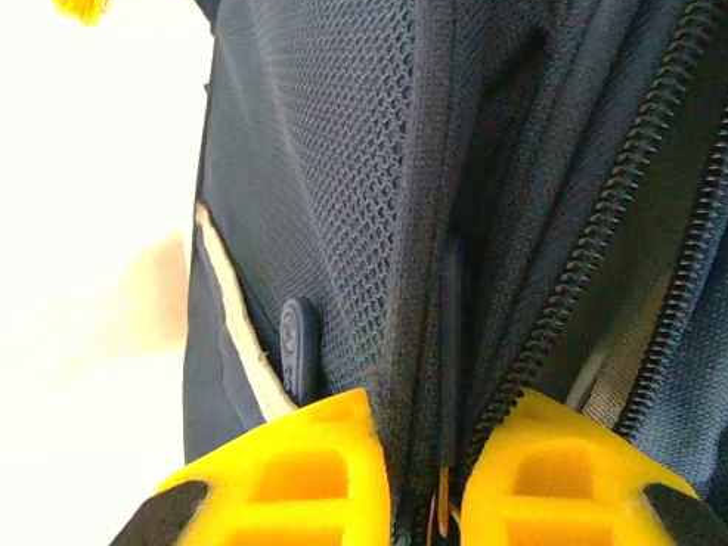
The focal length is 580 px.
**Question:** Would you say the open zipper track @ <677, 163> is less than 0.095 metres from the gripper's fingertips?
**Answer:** yes

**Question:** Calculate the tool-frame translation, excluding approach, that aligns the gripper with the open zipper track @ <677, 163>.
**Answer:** right by 0.038 metres, then up by 0.039 metres

